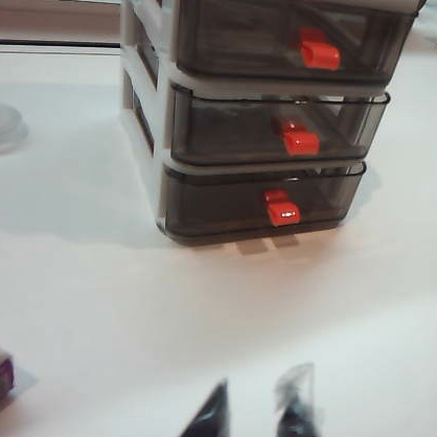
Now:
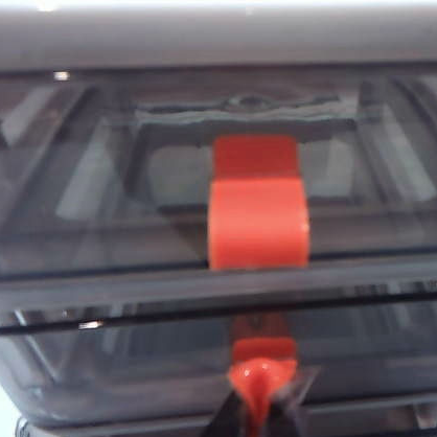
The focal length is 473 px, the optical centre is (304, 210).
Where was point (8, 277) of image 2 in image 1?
[221, 73]
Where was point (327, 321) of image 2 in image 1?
[318, 112]
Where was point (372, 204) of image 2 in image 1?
[344, 58]
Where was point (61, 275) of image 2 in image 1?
[239, 74]
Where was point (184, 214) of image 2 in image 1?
[288, 52]
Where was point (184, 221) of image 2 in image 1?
[287, 55]
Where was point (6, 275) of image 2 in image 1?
[220, 72]
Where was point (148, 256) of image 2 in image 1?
[271, 69]
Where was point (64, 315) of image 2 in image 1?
[228, 96]
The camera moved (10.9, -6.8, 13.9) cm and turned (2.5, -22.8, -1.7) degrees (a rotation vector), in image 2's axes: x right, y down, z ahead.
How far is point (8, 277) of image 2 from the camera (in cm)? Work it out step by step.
In image 1: (221, 73)
Lens distortion: small
Without the rotation = (221, 73) rotated by (-2.5, 22.8, 1.7) degrees = (416, 94)
Disparity in x = 416 - 8 = 408 px
Pixels from centre = 416 - 304 = 112 px
Depth = (focal length * move right - pixels from centre * move ahead) / disparity = (473 * 10.9 - 112 * 13.9) / 408 = (5155.7 - 1556.8) / 408 = 3598.9 / 408 = 8.8 cm
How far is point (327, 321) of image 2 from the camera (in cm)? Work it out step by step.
In image 1: (318, 112)
Lens distortion: small
Without the rotation = (318, 112) rotated by (-2.5, 22.8, 1.7) degrees = (522, 129)
Disparity in x = 522 - 327 = 195 px
Pixels from centre = 522 - 304 = 218 px
Depth = (focal length * move right - pixels from centre * move ahead) / disparity = (473 * 10.9 - 218 * 13.9) / 195 = (5155.7 - 3030.2) / 195 = 2125.5 / 195 = 10.9 cm
